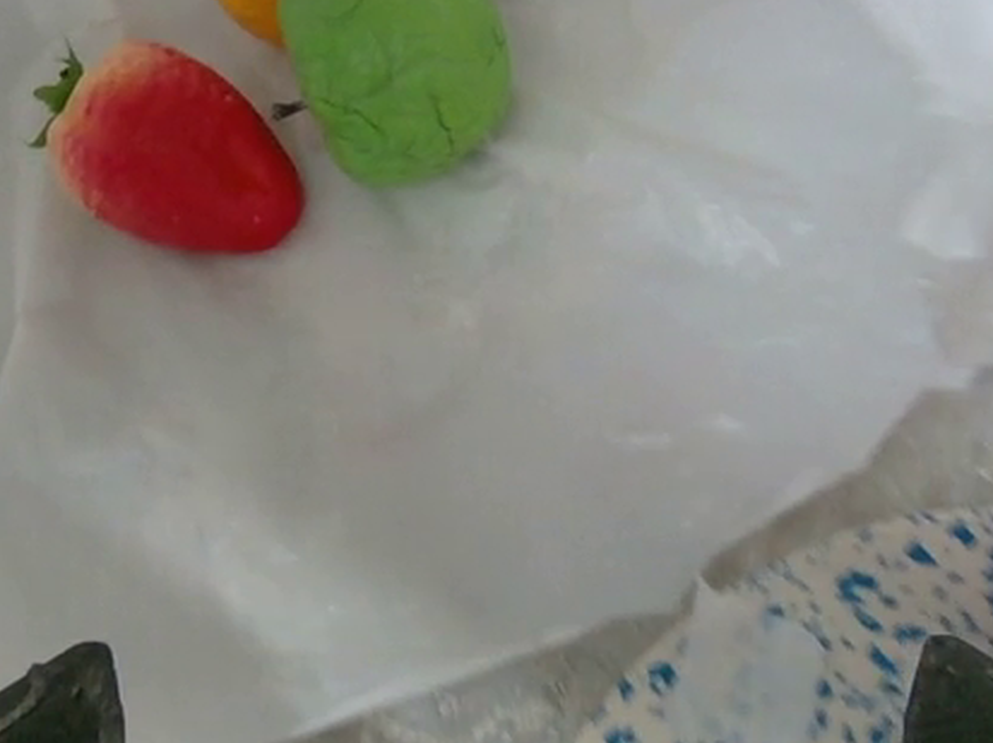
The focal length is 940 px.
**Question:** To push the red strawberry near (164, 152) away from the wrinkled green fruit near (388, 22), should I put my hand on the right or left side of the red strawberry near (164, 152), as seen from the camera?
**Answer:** right

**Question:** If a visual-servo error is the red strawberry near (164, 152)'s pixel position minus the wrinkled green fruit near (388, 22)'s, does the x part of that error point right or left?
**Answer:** left

